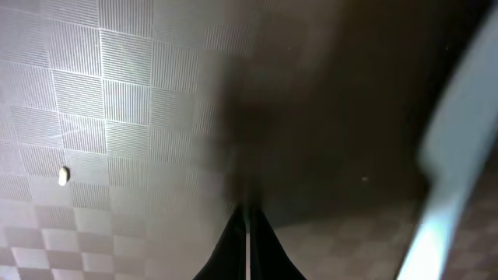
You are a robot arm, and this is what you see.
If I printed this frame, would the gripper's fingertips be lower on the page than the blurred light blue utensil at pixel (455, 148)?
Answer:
Yes.
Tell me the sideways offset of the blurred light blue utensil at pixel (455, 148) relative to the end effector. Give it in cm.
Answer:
Looks like 7.0 centimeters to the right.
